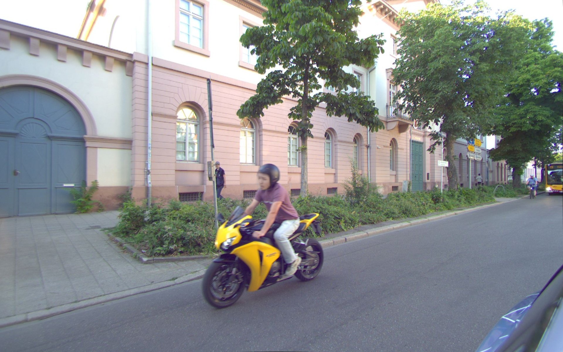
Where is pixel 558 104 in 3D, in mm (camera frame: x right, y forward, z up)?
(23595, 24505, 5522)

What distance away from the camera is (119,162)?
34.5 feet

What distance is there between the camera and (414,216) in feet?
35.4

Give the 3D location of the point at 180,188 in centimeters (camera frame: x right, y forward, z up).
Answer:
(-382, 1148, -62)

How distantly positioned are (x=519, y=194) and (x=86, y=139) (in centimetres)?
3036

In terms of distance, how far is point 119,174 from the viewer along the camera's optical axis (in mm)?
10505

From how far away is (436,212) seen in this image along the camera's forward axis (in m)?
11.9

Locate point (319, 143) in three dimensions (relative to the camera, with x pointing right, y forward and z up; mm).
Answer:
(2462, 17190, 1634)

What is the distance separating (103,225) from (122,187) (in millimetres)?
2931

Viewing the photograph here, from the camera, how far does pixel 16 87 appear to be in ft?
29.0

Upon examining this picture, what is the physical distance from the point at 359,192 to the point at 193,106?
7.87 m

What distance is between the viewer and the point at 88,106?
9885 mm

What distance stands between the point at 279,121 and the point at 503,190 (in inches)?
818

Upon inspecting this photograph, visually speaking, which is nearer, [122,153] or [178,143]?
[122,153]

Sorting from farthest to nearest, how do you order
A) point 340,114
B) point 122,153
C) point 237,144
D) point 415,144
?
point 415,144 > point 237,144 > point 122,153 > point 340,114

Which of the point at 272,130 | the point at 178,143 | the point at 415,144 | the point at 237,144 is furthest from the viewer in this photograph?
the point at 415,144

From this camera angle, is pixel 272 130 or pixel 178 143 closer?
pixel 178 143

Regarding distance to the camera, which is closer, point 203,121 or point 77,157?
point 77,157

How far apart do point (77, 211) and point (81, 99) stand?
356 centimetres

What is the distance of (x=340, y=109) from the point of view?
9087mm

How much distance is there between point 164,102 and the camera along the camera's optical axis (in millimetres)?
11157

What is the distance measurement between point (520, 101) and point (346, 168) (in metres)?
21.1

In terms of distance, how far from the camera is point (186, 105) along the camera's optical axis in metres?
12.2
